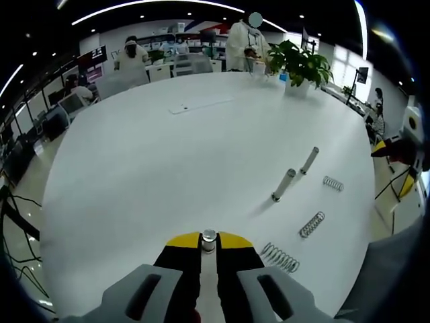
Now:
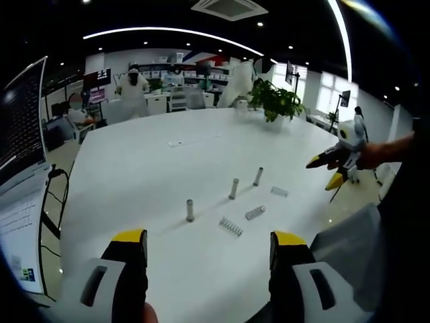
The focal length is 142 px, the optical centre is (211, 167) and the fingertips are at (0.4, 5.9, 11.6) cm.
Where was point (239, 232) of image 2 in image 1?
[292, 266]
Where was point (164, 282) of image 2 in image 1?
out of view
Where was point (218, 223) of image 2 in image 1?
[260, 250]
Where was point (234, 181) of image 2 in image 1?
[288, 174]
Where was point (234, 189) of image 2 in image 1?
[285, 185]
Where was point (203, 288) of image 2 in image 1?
out of view
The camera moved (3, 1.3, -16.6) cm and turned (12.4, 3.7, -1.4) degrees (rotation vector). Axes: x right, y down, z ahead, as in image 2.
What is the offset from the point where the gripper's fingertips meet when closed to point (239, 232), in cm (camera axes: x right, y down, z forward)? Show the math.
Same point in image 1: (292, 266)
Lens distortion: too large to triangulate
Depth by eye ~ 26.9 cm
Right of the camera ~ 5.9 cm
Down from the camera ~ 13.4 cm
From the fingertips = (right, down, depth) - fingertips = (5.9, 13.4, 26.9) - (0.4, 5.9, 11.6) = (5.5, 7.5, 15.3) cm
Would closing now pinch that exact spot? no
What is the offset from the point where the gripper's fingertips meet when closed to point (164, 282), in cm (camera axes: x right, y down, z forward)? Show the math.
Same point in image 1: out of view, so can't triangulate
Depth by eye ~ 16.8 cm
Right of the camera ~ -7.7 cm
Down from the camera ~ 18.8 cm
From the fingertips = (right, down, depth) - fingertips = (-7.7, 18.8, 16.8) - (0.4, 5.9, 11.6) = (-8.1, 12.9, 5.2) cm
Would closing now pinch that exact spot? no
